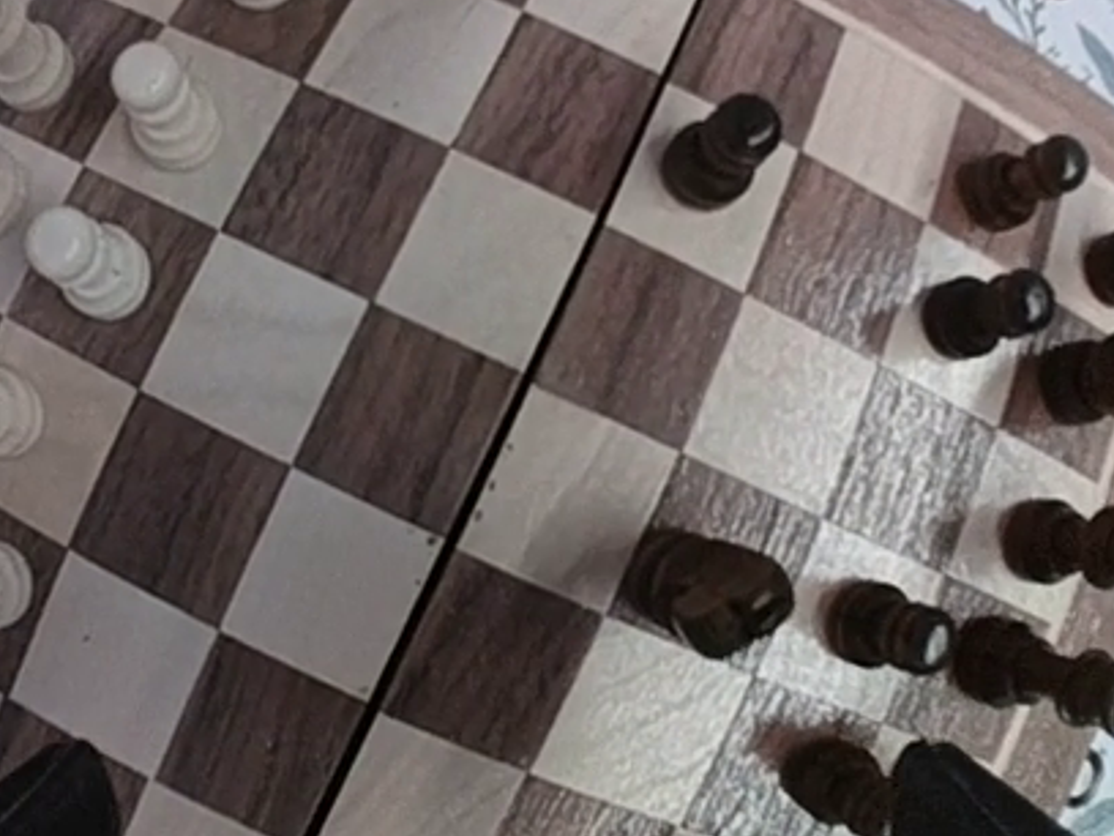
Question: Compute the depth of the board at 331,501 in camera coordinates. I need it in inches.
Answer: 6 inches

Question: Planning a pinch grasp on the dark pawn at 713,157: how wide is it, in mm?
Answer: 13 millimeters

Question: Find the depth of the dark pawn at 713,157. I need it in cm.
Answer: 14 centimeters

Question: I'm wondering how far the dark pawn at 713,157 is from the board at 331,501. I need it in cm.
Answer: 8 centimeters

